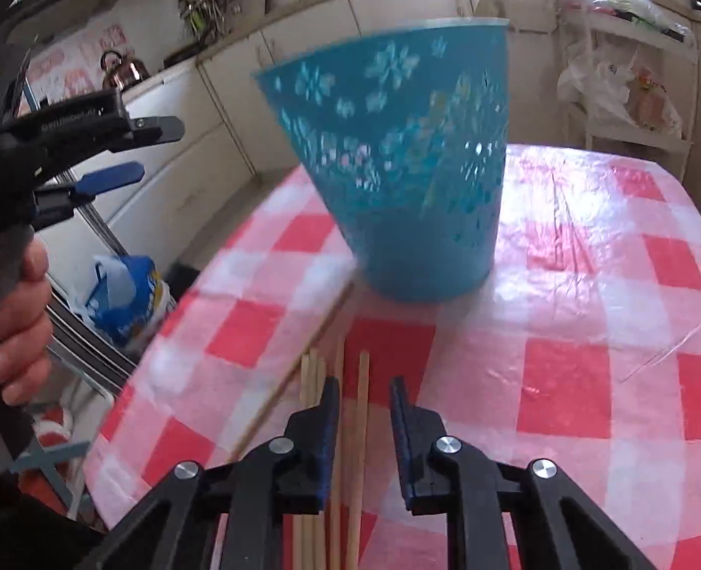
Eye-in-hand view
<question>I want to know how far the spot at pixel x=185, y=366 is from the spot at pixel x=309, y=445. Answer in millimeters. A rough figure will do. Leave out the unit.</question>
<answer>195</answer>
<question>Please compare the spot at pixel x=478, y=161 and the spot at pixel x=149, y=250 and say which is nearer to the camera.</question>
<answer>spot at pixel x=478, y=161</answer>
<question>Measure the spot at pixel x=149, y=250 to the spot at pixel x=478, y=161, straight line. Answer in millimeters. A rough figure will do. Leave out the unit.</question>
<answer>1247</answer>
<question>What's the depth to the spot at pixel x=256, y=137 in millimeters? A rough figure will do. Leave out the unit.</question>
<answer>1299</answer>
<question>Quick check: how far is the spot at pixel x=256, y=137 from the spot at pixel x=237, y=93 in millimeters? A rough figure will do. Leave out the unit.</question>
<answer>244</answer>
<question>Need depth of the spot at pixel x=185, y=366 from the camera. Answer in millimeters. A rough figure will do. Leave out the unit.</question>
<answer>223</answer>
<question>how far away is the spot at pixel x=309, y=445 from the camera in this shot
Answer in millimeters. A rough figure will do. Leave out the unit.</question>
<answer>74</answer>
